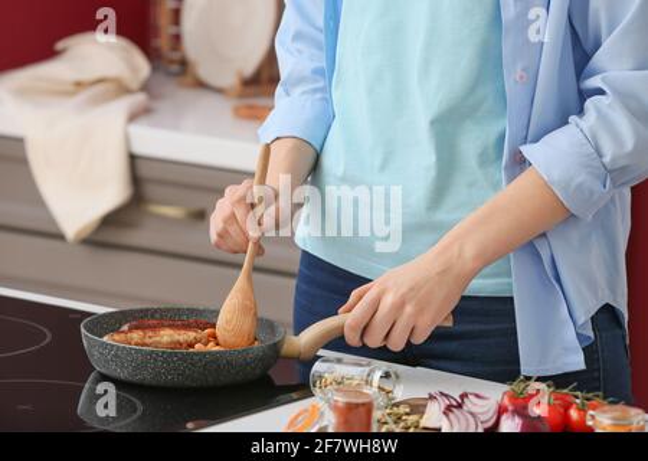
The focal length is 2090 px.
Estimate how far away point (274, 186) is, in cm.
263.2
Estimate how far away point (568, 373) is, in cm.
254.3
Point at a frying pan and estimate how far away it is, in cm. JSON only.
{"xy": [196, 362], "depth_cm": 232.7}
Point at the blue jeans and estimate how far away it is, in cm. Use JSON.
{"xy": [467, 336], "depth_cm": 257.4}
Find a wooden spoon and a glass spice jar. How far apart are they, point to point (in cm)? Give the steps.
Wooden spoon: at (244, 288), depth: about 241.4 cm
Glass spice jar: at (354, 378), depth: about 234.2 cm
Gap in the image plane: about 16.0 cm
Depth gap = 241.4 - 234.2 = 7.2 cm
Total distance = sqrt(gap in the image plane^2 + depth gap^2) = sqrt(16.0^2 + 7.2^2) = 17.5 cm
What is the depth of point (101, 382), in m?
2.384
